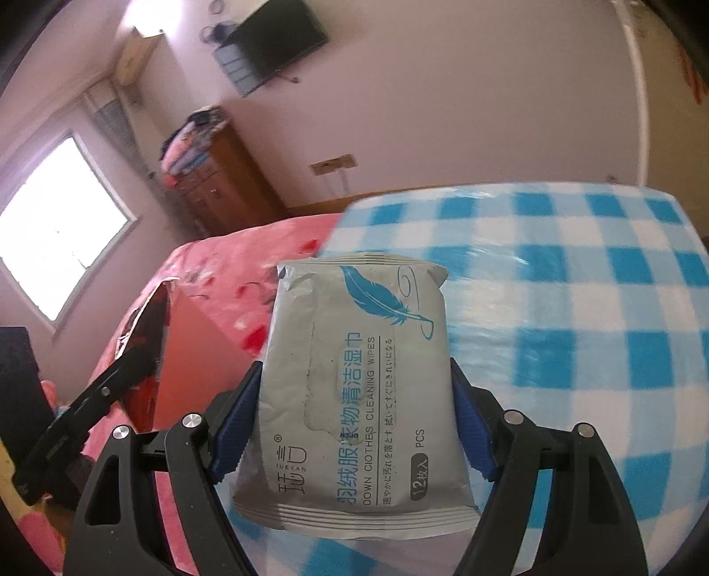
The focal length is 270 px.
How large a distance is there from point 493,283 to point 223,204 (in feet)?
7.08

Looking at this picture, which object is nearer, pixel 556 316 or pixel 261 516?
pixel 261 516

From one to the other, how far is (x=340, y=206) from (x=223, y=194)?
3.017ft

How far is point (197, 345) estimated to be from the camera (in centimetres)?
27.8

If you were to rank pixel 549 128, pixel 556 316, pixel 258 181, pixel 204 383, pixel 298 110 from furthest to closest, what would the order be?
pixel 258 181
pixel 298 110
pixel 549 128
pixel 204 383
pixel 556 316

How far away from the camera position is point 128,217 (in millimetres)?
1844

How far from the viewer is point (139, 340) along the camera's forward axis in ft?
0.41

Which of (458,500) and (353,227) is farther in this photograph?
(353,227)

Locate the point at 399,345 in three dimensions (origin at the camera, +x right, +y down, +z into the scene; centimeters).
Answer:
(1.7, 2.1, 10.8)

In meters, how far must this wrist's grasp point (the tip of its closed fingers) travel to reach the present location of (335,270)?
0.05

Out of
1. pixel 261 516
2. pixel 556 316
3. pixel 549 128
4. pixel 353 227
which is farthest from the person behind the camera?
pixel 549 128

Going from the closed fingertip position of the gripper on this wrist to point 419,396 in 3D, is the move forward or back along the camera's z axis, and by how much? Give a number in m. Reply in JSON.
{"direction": "back", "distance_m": 0.033}

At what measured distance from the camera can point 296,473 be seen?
7.8 cm

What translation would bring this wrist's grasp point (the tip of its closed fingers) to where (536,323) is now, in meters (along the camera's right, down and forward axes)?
(0.160, -0.010, 0.077)

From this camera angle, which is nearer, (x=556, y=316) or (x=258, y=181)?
(x=556, y=316)

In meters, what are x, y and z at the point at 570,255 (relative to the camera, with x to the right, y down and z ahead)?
(0.230, -0.041, 0.226)

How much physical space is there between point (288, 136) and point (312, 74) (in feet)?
1.63

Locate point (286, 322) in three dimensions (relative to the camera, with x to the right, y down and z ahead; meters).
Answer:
(-0.030, 0.012, 0.114)

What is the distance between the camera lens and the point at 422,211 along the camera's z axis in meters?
0.38

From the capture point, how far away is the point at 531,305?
22.0 centimetres

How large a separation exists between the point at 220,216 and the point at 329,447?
2406 millimetres

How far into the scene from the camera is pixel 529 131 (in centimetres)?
90.2

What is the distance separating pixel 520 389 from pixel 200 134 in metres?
2.00

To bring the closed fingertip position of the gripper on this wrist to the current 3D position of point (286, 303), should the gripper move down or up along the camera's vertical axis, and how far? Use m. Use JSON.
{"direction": "up", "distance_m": 0.032}

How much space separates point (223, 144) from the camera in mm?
1560

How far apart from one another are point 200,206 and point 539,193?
249.7cm

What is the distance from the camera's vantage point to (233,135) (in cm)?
161.0
